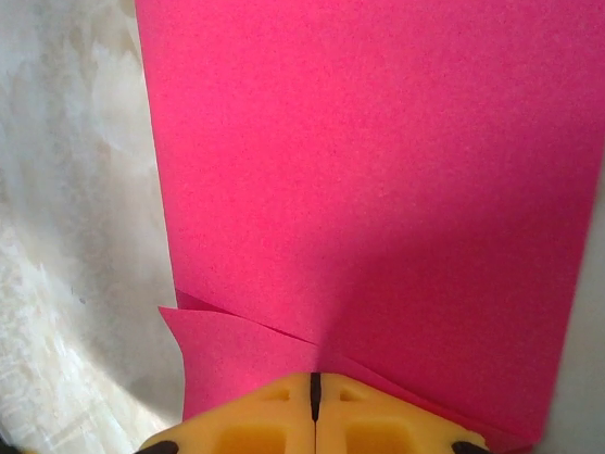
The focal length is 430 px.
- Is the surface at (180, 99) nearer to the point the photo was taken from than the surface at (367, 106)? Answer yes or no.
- No.
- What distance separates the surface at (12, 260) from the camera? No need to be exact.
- About 24 cm.
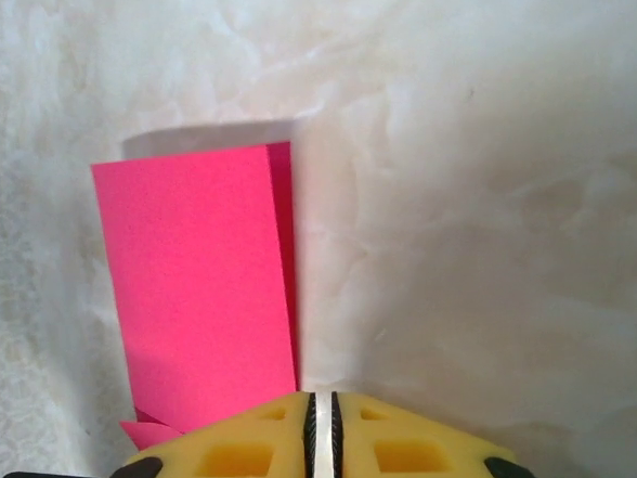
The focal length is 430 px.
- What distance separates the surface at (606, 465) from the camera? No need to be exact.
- About 7 cm.
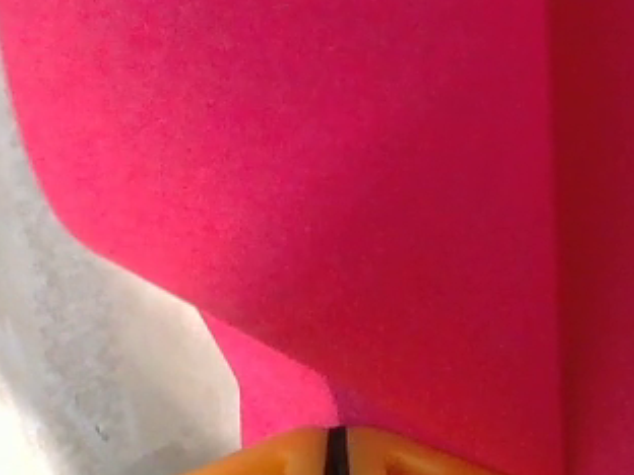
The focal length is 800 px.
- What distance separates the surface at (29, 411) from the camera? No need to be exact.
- About 20 cm.
